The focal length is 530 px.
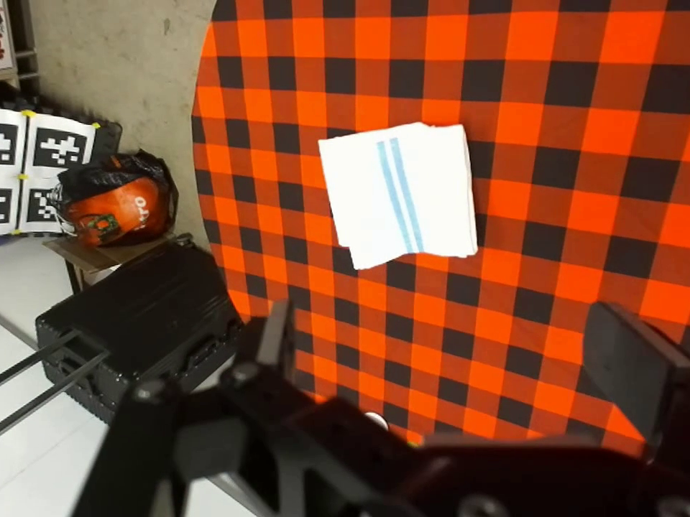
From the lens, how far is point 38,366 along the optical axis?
178.0 centimetres

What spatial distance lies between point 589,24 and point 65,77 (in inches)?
81.38

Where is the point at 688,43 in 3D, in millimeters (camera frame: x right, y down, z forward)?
(277, -174, 429)

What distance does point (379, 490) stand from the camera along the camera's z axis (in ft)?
0.260

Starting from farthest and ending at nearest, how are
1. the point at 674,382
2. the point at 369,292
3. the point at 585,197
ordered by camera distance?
the point at 369,292, the point at 585,197, the point at 674,382

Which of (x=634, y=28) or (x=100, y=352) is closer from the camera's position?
(x=634, y=28)

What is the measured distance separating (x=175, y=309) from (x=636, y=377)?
1.702 meters

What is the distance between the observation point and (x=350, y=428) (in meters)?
0.091

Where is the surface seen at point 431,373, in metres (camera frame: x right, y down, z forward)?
(0.118, 0.157, 0.720)

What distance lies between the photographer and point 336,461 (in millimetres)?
84

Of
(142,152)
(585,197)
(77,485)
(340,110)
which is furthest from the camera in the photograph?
(142,152)

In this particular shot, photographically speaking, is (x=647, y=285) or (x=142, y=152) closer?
(x=647, y=285)

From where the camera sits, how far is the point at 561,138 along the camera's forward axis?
50.9 cm

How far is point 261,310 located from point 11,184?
164.6cm

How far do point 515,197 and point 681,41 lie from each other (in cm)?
19.2

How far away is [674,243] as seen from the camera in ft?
1.628

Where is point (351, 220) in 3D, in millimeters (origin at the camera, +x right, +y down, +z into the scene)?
(7, -46, 641)

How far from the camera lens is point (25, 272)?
7.012 ft

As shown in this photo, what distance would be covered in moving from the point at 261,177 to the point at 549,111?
0.384 m

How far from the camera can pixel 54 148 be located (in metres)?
1.980

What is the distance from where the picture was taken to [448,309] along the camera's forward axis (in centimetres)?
66.1

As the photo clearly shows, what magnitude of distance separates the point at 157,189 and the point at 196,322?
1.740ft

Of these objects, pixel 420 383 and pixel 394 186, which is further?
pixel 420 383
